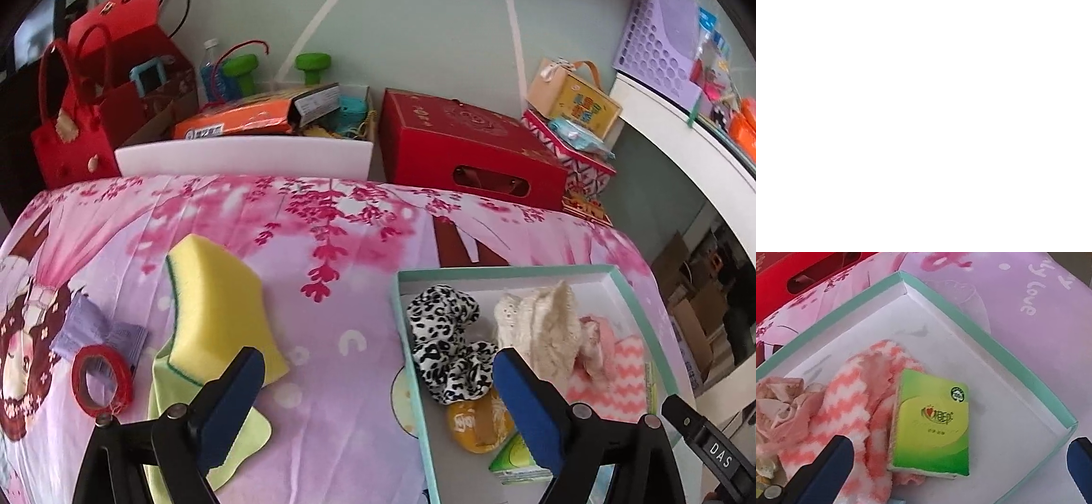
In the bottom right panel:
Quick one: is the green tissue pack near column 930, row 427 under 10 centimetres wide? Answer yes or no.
yes
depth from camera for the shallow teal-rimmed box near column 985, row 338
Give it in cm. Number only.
19.5
